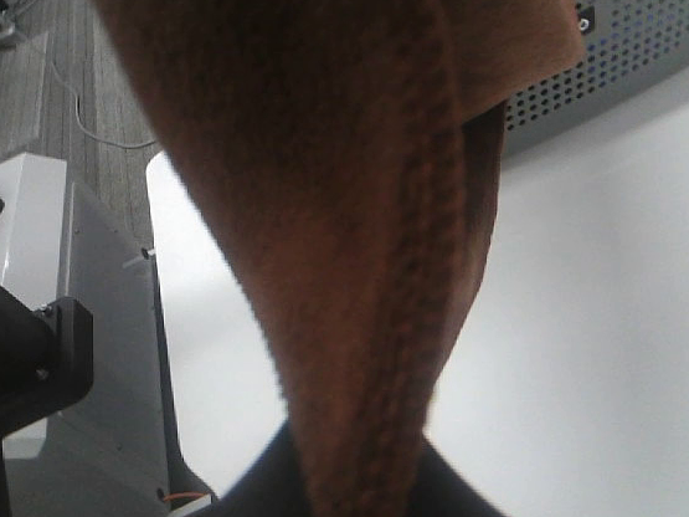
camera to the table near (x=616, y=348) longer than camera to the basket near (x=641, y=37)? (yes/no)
No.
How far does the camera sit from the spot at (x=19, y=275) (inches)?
39.3
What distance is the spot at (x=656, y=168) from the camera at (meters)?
0.474
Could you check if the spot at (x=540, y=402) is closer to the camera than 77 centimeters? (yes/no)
Yes.
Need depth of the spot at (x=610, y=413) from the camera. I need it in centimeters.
37.6
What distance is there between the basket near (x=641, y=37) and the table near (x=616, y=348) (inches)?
9.7
